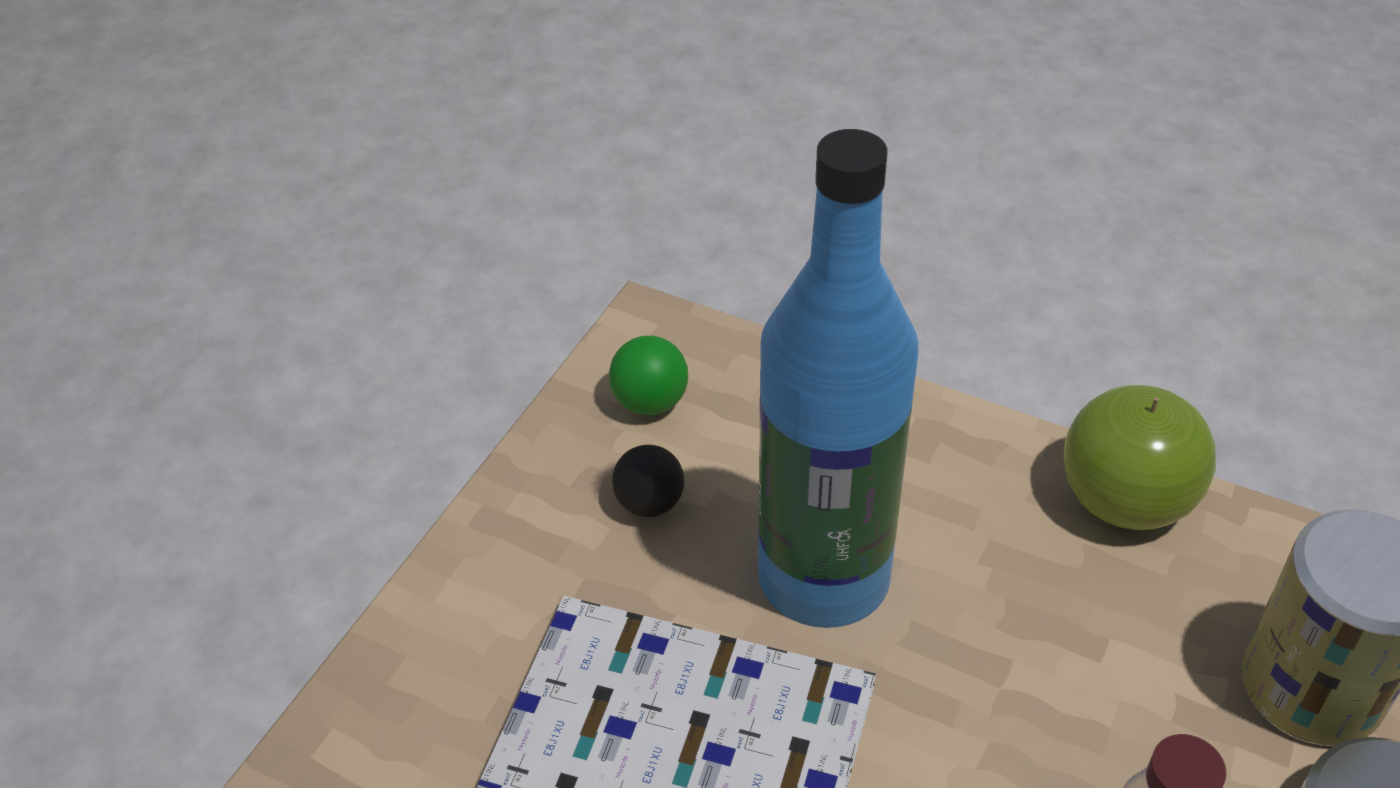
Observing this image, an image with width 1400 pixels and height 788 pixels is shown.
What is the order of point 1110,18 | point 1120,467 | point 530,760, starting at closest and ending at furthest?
point 530,760 < point 1120,467 < point 1110,18

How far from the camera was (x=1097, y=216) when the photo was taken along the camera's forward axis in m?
2.262

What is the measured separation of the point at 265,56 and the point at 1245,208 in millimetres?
1700

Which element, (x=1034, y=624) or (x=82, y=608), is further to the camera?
(x=82, y=608)

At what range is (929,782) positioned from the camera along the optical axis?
0.744m

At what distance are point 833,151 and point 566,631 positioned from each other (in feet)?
1.061

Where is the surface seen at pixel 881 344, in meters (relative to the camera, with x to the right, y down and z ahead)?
(0.083, -0.023, 0.669)

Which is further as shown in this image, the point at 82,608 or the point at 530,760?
the point at 82,608

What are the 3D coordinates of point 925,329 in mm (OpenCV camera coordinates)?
(326, -93, 2099)

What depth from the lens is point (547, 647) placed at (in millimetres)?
792

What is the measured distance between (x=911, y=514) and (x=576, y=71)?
6.064 feet

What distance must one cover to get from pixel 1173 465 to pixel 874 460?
19.5 centimetres

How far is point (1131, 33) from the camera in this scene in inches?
102.55

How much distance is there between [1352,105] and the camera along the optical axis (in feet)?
8.016

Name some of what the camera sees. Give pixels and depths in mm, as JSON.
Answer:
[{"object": "ball", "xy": [648, 375], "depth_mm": 888}, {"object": "can", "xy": [1331, 631], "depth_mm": 690}]

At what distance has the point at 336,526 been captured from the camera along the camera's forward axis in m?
1.876

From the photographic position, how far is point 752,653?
786mm

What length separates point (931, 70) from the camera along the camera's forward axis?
8.335 feet
